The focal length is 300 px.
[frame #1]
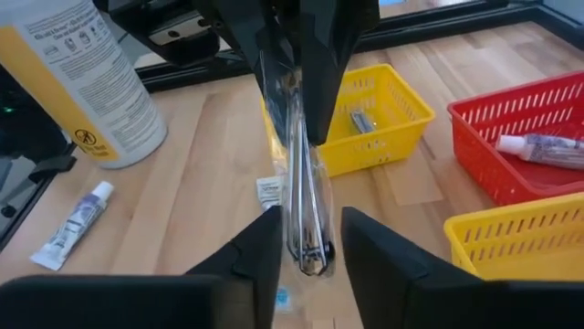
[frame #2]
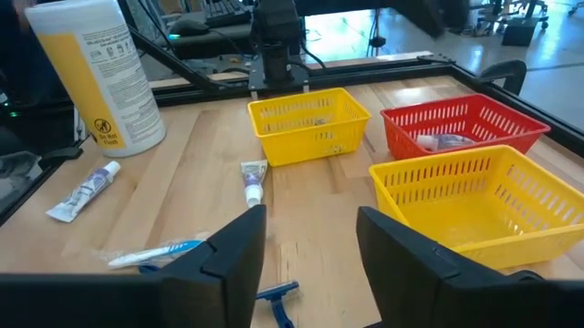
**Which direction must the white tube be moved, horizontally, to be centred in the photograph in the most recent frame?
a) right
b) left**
a) right

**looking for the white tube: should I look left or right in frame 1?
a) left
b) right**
a) left

